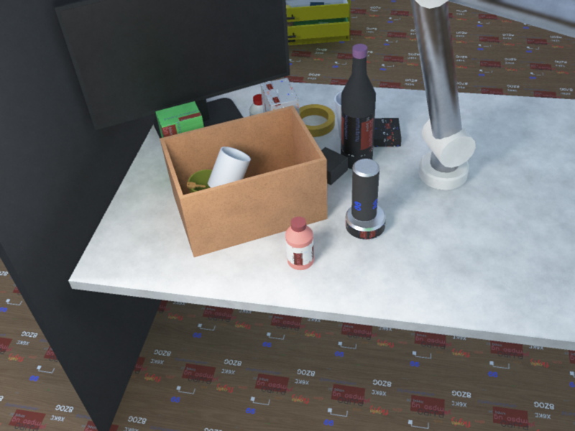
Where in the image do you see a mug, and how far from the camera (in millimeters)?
(228, 167), 1300 millimeters

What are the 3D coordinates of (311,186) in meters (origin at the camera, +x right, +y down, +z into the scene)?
(0.049, -0.060, 1.318)

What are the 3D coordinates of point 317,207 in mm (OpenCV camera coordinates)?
(64, -16, 1367)

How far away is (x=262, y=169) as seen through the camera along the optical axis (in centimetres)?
150.3

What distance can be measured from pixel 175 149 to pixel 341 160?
377 mm

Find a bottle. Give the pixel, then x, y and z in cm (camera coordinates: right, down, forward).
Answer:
(358, 110), at (15.3, -22.6, 139.1)

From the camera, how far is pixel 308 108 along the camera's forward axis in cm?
165.3

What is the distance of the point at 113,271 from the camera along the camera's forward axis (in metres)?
1.329

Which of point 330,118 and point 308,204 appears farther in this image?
point 330,118

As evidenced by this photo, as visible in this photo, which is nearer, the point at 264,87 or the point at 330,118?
the point at 264,87

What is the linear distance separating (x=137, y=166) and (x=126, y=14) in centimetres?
36.1

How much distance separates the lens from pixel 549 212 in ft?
4.528

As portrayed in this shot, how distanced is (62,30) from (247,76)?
45.6cm

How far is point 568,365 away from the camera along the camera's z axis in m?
1.912

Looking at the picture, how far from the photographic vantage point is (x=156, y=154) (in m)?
1.590

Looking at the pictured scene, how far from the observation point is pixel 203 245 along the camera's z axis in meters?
1.328

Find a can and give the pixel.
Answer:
(366, 228)

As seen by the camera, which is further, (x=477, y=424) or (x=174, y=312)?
(x=174, y=312)

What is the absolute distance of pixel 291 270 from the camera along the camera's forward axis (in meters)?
1.305

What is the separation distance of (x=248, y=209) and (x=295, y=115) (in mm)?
244
